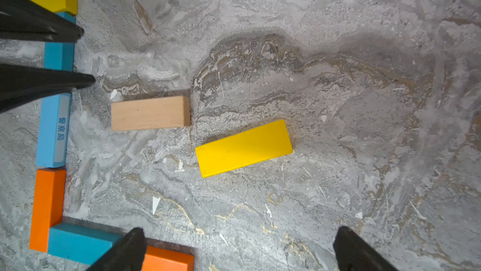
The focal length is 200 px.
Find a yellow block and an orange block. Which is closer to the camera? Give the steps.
Yellow block: pixel (262, 143), depth ≈ 18.6 cm
Orange block: pixel (50, 178), depth ≈ 24.0 cm
Depths: 18.6 < 24.0
Closer to the camera: yellow block
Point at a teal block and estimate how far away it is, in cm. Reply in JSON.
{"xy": [78, 243], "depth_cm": 22.5}
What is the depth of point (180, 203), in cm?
21.7
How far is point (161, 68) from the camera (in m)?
0.231
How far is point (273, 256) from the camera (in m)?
0.193
